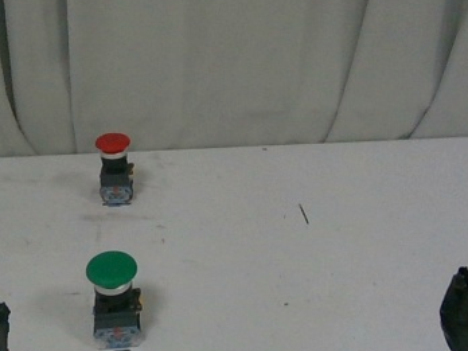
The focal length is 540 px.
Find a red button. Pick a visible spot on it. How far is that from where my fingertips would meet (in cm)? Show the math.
Where the fingertips would meet: pixel (204, 303), depth ≈ 10.0 cm
Red button: pixel (112, 143), depth ≈ 57.8 cm
Forward = object depth - fingertip depth = 57.8 - 10.0 = 47.8 cm
Right of the fingertips ≈ -6.2 cm
Down from the fingertips ≈ -6.5 cm
Total distance = √(forward² + right² + down²) = √(47.8² + (-6.2)² + (-6.5)²) = 48.6 cm
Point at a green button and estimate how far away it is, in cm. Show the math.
Location: (112, 269)
Opposite edges: (86, 270), (136, 270)
Span in pixels = 136 - 86 = 50 px
Physical span ≈ 3.6 cm
Depth = focal length × physical span / span in pixels = 540 × 3.6 / 50 = 38.9 cm
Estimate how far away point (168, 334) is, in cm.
44.0
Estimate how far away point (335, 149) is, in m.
0.710
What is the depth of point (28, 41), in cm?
60.7
